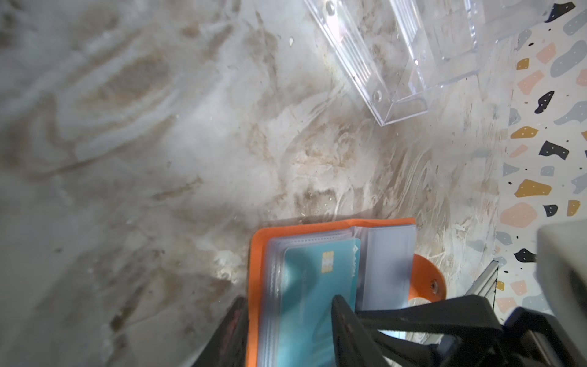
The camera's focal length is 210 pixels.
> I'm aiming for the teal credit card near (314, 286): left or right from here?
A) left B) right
B)
